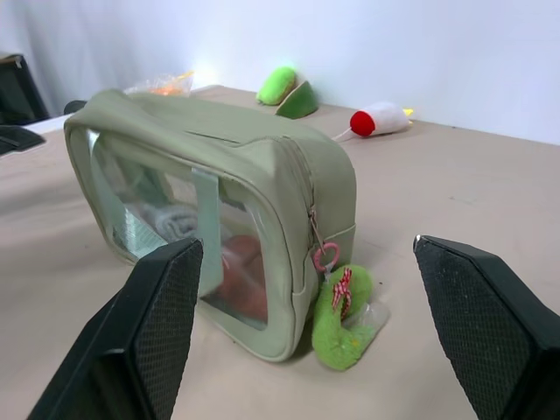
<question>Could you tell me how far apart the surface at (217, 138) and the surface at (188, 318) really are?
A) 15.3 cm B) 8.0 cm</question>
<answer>A)</answer>
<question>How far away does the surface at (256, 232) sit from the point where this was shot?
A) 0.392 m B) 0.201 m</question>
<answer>B)</answer>
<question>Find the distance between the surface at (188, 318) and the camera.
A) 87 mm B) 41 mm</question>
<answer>A)</answer>
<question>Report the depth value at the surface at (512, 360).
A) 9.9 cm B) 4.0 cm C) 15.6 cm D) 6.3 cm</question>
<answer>D)</answer>
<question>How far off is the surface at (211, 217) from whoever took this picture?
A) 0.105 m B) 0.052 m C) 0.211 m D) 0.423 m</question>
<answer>C)</answer>
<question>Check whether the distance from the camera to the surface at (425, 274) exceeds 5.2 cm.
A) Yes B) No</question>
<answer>A)</answer>
